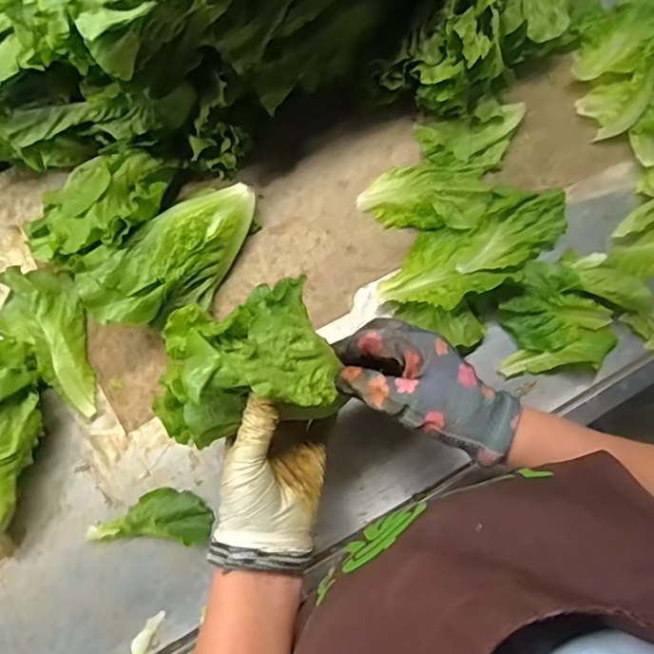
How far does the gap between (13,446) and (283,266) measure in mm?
269

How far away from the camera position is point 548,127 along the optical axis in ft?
1.769

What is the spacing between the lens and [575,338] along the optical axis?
0.487 m

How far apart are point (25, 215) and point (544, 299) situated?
0.486 meters

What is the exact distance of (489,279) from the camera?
0.460 m

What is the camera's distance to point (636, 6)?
0.536 meters

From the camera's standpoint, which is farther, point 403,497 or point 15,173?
point 15,173

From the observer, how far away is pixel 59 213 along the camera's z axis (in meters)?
0.470

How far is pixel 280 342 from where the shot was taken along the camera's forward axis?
0.351 metres

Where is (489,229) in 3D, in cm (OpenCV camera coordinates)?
(15.0, -9.0, 50.6)

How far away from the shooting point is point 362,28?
18.30 inches

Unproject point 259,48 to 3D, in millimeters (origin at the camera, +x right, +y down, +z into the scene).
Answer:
(-53, -216, 426)

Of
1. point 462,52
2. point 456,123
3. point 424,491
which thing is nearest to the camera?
point 462,52

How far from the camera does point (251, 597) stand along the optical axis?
1.135 ft

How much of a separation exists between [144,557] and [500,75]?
52.6cm

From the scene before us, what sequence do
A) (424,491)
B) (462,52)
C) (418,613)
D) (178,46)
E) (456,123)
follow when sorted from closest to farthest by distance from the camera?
(418,613) < (178,46) < (462,52) < (424,491) < (456,123)

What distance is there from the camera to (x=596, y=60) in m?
0.539

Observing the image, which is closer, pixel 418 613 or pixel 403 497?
pixel 418 613

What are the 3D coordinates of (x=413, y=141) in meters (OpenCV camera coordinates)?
(0.085, -0.181, 0.533)

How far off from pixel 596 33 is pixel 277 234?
36.6 centimetres

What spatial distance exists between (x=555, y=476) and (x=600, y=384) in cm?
22.3

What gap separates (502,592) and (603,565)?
6.2 centimetres

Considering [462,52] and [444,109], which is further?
[444,109]
